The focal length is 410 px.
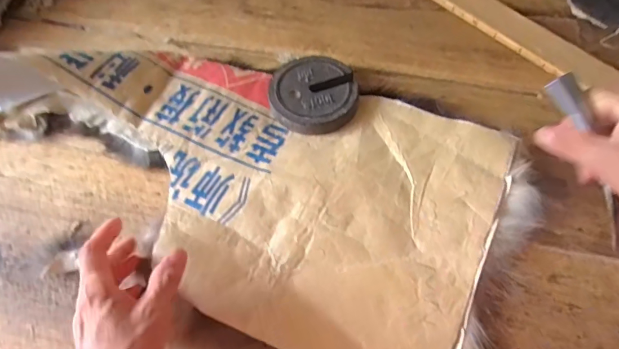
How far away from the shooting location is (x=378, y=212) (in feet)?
1.270

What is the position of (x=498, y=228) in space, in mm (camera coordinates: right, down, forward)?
(170, 49, 369)

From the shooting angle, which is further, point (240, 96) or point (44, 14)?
point (44, 14)

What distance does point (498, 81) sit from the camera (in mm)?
467

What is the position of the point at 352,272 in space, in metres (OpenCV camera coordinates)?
(0.038, 0.087, 0.365)

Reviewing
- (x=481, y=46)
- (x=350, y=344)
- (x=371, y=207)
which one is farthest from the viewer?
(x=481, y=46)

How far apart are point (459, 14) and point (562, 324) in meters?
0.360

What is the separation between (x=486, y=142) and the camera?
40.6 centimetres

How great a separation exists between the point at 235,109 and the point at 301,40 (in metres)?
0.130

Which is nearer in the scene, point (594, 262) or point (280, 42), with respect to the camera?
point (594, 262)

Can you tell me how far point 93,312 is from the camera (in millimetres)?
285

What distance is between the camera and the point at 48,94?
0.453 metres

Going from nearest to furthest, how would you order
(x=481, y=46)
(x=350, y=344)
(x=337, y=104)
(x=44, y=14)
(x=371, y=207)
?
(x=350, y=344)
(x=371, y=207)
(x=337, y=104)
(x=481, y=46)
(x=44, y=14)

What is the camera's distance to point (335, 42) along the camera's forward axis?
0.503 metres

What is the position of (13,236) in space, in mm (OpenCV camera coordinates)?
(-294, 62, 407)

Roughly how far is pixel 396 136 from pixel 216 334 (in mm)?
256

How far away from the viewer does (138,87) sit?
17.77 inches

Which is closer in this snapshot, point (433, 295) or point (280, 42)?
point (433, 295)

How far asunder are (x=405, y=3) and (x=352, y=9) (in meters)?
0.069

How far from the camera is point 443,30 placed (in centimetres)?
50.2

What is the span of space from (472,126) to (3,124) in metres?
0.503

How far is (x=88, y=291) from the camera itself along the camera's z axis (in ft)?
0.960

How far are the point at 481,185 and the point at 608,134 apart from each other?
111 millimetres
